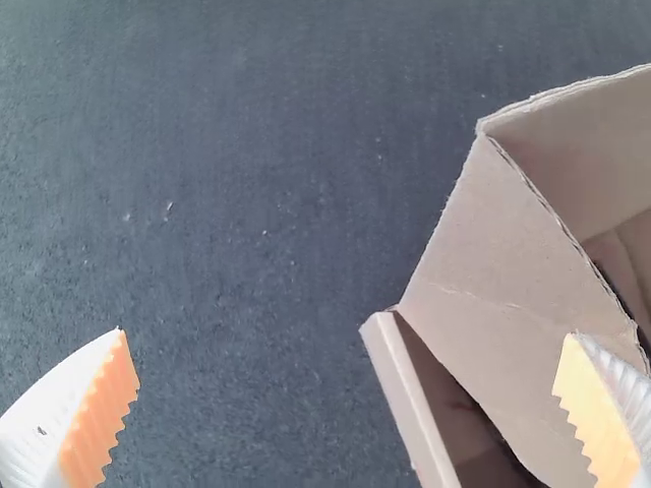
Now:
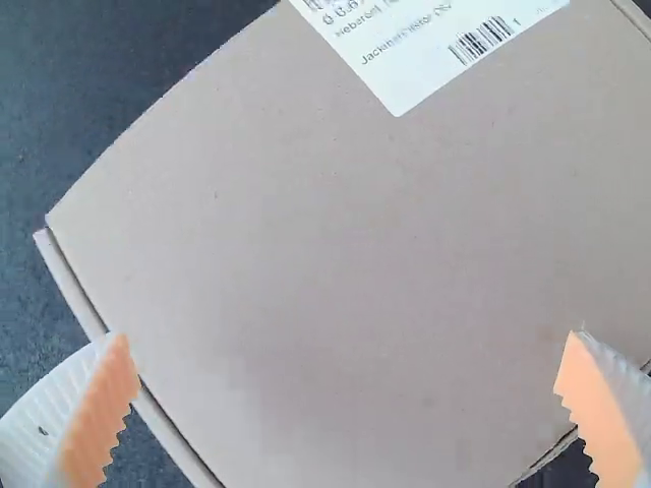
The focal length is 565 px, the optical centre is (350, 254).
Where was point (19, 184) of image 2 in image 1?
[208, 201]
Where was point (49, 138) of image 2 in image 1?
[253, 172]
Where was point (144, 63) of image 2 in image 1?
[369, 148]
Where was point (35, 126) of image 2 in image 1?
[236, 151]
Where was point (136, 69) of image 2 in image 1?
[360, 150]
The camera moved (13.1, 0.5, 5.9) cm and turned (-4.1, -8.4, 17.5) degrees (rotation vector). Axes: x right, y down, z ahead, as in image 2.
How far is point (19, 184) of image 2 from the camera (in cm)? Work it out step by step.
In image 1: (208, 201)
Lens distortion: too large to triangulate
Estimated depth ~ 24.3 cm
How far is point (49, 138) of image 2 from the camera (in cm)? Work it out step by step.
In image 1: (253, 172)
Lens distortion: too large to triangulate
Estimated depth ~ 24.3 cm
